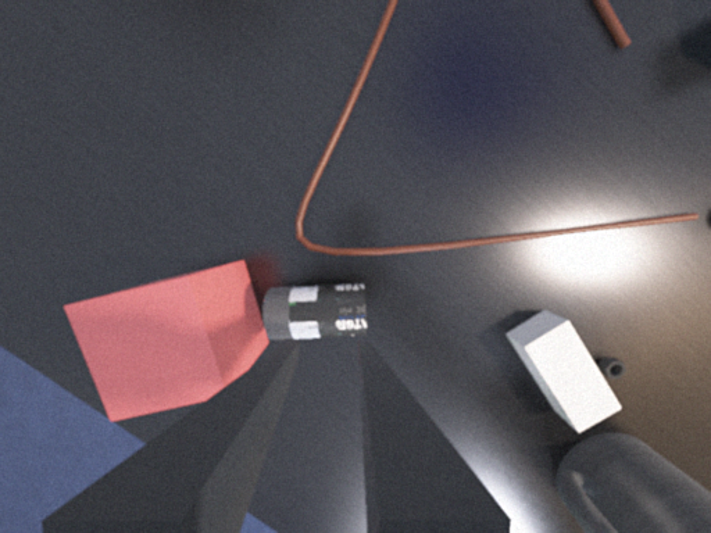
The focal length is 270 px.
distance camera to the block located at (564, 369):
6.8 inches.
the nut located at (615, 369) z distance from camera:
7.6 inches.
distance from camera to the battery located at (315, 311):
6.2 inches.
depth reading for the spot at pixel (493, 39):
6.5 inches.
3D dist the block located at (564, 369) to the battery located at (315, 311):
6.5 inches.
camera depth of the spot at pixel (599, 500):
6.9 inches.
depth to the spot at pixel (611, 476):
7.0 inches.
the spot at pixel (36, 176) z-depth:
7.0 inches.
